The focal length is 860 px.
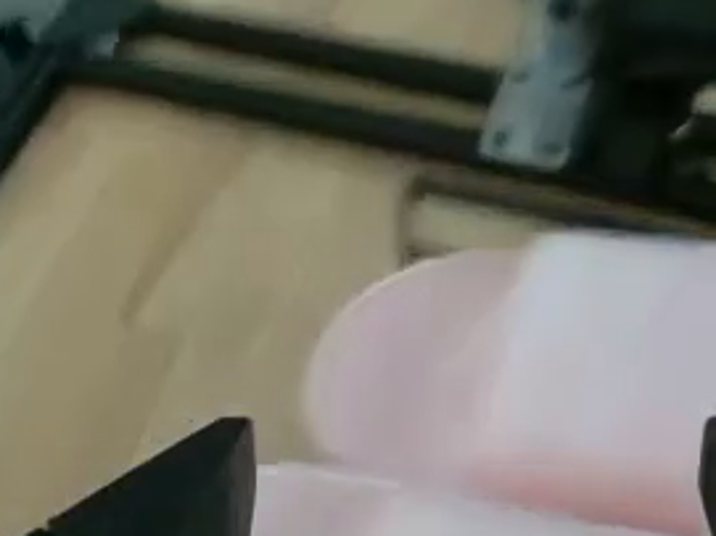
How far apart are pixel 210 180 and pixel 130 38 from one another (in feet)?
0.481

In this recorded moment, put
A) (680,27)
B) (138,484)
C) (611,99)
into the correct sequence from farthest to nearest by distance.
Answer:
(611,99) > (680,27) > (138,484)

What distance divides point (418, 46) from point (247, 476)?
54.6 cm

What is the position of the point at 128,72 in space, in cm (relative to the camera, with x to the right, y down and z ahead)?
(-15.5, -13.2, 60.0)

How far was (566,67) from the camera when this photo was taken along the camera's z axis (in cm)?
53.5

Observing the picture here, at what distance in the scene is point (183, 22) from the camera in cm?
62.3

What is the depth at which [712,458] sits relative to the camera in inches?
4.01

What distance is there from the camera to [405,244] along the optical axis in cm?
51.5

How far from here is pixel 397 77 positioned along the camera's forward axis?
585 mm

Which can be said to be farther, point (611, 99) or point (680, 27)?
point (611, 99)

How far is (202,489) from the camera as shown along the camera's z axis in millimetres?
84

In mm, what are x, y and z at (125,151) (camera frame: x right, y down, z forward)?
(-151, -75, 576)

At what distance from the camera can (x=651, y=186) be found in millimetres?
496

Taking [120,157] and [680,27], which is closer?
[680,27]

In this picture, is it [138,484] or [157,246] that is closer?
[138,484]

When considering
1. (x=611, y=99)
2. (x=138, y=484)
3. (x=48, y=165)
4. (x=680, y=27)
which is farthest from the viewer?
(x=48, y=165)

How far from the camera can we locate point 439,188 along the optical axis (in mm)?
537

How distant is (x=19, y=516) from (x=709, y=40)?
0.409 m

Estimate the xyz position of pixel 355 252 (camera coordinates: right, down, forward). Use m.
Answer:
(-0.001, -0.009, 0.515)

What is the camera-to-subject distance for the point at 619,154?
1.596 ft

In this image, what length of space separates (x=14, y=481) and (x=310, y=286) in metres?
0.187

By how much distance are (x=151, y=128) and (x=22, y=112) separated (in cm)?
8.1

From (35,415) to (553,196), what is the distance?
0.322 m
